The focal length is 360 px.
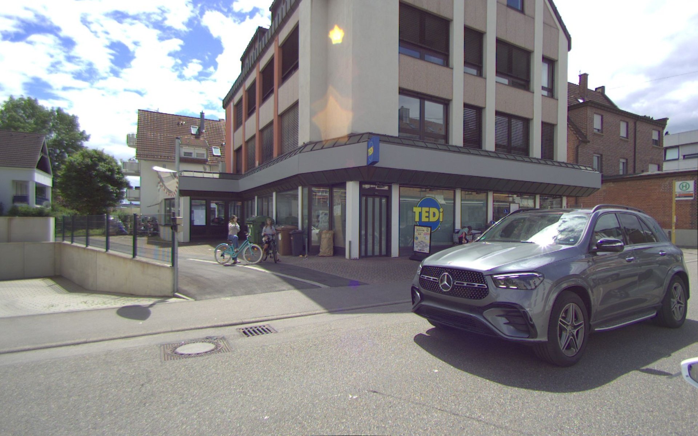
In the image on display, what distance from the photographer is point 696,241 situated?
67.2 ft

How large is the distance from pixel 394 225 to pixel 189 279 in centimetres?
717

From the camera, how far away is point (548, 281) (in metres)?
4.11

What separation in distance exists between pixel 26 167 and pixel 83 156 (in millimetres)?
7330

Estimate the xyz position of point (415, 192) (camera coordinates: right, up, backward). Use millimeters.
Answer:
(2409, 1031, -13466)

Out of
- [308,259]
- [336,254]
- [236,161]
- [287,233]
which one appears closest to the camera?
[308,259]

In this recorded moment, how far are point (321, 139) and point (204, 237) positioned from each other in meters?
12.1

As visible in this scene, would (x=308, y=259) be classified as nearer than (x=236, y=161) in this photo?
Yes

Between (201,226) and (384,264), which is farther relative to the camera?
(201,226)

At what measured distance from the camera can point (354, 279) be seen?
8.75m

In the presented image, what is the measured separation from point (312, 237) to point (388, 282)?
5.29m

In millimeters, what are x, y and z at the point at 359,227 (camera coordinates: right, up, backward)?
(264, -217, -12330)

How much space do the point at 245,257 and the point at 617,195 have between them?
2465cm

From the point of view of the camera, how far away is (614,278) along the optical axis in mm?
4452

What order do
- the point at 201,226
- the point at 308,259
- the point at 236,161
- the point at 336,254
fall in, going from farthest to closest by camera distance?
1. the point at 236,161
2. the point at 201,226
3. the point at 336,254
4. the point at 308,259

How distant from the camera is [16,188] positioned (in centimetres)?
4184

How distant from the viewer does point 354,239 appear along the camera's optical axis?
12019mm

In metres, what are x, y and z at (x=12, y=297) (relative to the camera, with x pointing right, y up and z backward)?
(-9.42, -2.06, -9.94)

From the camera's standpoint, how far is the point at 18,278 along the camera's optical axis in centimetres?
1403

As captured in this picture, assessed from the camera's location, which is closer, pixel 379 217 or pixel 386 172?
pixel 386 172

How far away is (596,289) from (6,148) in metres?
55.6

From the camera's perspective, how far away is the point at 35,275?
47.8ft

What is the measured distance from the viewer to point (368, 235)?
41.1 feet
